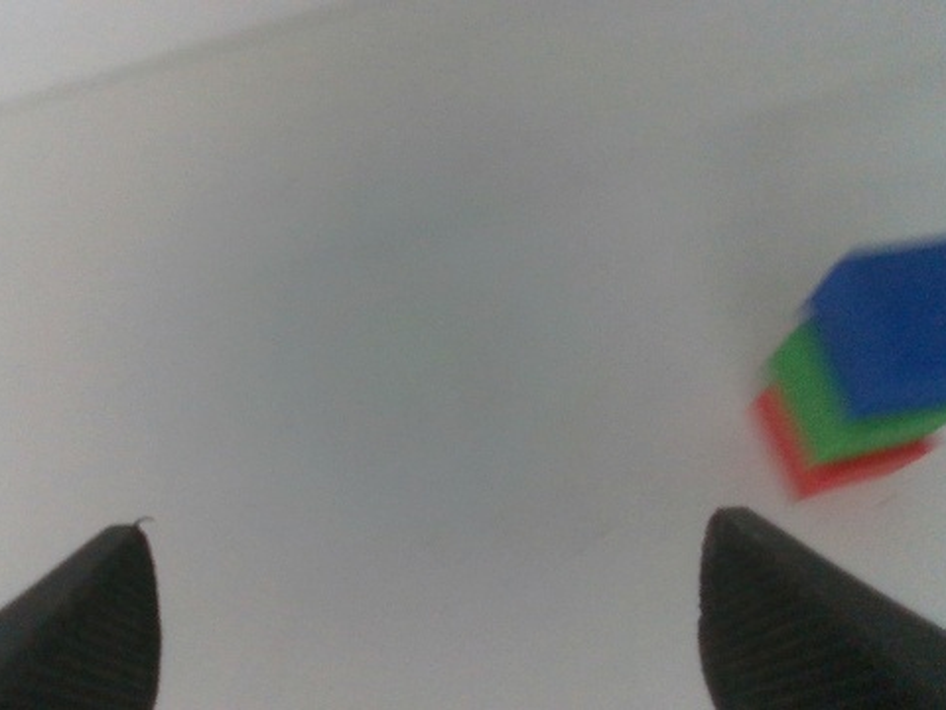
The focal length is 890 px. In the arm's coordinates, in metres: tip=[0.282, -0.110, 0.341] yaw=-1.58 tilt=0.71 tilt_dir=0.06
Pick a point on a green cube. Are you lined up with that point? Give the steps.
Green cube: pixel (842, 436)
Going straight down, the gripper lands at: (458, 651)
Gap right in the picture: about 0.153 m
Gap up in the picture: about 0.072 m
Picture right, in the arm's axes = (cos(yaw), sin(yaw)) = (cos(-1.58), sin(-1.58)) = (-0.009, -1.000)
Picture up, in the arm's axes = (-sin(yaw), cos(yaw)) = (1.000, -0.009)
Move = gap right * picture right + gap up * picture up = 0.153 * (-0.009, -1.000) + 0.072 * (1.000, -0.009) = (0.071, -0.154) m
Goal = tip + move = (0.282, -0.110) + (0.071, -0.154) = (0.353, -0.264) m
Length of the move = sqrt(0.071^2 + (-0.154)^2) = 0.170 m
Lined up (within 0.02 m)? 0.170 >= 0.02, so no
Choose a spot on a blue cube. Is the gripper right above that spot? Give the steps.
Blue cube: pixel (913, 312)
Going straight down, the gripper lands at: (458, 651)
Gap right in the picture: about 0.161 m
Gap up in the picture: about 0.101 m
Picture right, in the arm's axes = (cos(yaw), sin(yaw)) = (cos(-1.58), sin(-1.58)) = (-0.009, -1.000)
Picture up, in the arm's axes = (-sin(yaw), cos(yaw)) = (1.000, -0.009)
Move = gap right * picture right + gap up * picture up = 0.161 * (-0.009, -1.000) + 0.101 * (1.000, -0.009) = (0.100, -0.162) m
Goal = tip + move = (0.282, -0.110) + (0.100, -0.162) = (0.382, -0.272) m
Length of the move = sqrt(0.100^2 + (-0.162)^2) = 0.190 m
Lined up (within 0.02 m)? 0.190 >= 0.02, so no
